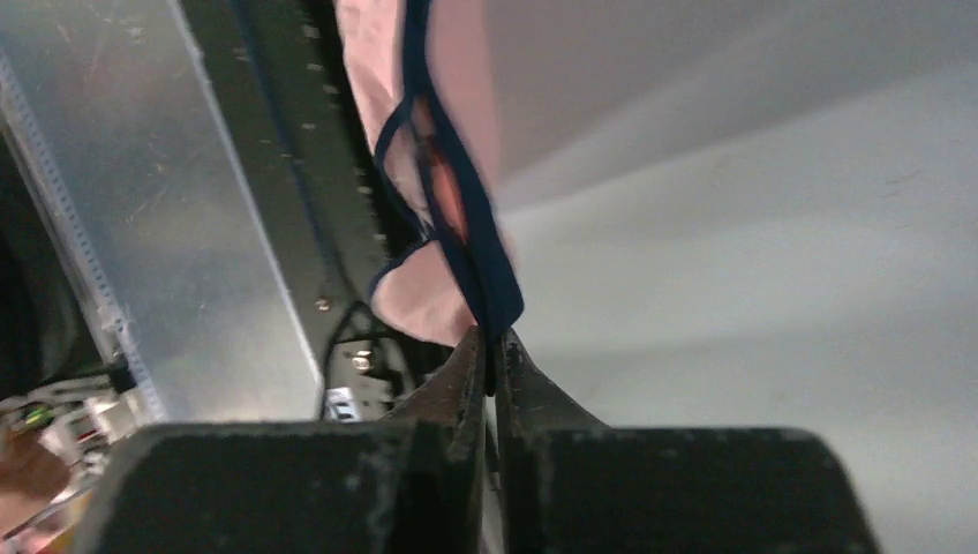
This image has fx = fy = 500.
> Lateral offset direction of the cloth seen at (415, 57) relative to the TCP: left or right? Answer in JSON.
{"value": "left"}
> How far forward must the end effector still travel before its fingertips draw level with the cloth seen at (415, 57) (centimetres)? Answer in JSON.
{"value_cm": 6.7}
